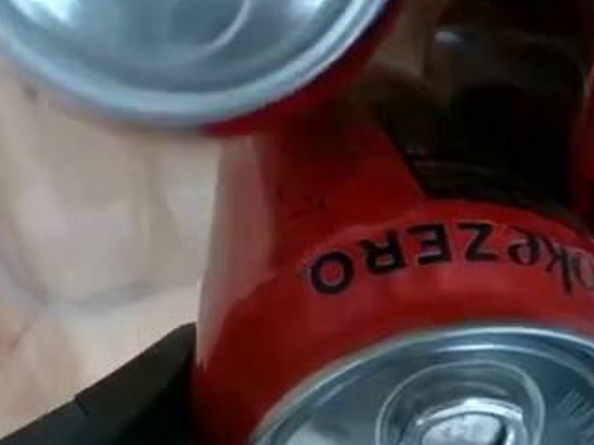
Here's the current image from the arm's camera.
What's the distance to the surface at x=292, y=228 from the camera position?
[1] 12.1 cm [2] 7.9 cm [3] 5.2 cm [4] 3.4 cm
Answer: [2]
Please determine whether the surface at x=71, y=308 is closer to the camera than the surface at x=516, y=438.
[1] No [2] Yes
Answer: [1]
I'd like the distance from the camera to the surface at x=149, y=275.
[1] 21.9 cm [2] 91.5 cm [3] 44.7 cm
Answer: [1]
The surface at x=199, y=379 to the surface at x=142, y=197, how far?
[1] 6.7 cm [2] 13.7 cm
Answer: [2]
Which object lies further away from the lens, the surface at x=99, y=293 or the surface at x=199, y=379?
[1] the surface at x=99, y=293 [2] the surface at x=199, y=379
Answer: [1]
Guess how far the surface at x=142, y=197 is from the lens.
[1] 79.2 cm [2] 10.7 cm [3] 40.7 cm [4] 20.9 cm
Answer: [4]
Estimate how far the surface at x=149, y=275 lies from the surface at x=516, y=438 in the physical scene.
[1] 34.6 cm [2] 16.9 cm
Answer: [2]
